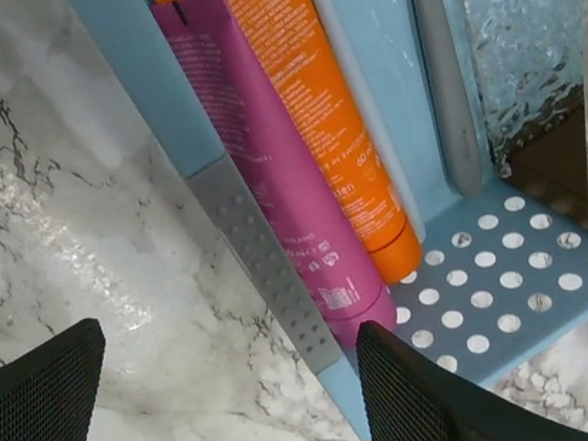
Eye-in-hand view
distance camera to the surface at (288, 171) (cm): 17.5
distance camera to the surface at (114, 295) (cm): 22.1
distance camera to the surface at (198, 53) (cm): 16.2
distance camera to the surface at (444, 406) (cm): 8.7
distance camera to the surface at (188, 194) (cm): 21.4
distance camera to the surface at (237, 104) (cm): 16.1
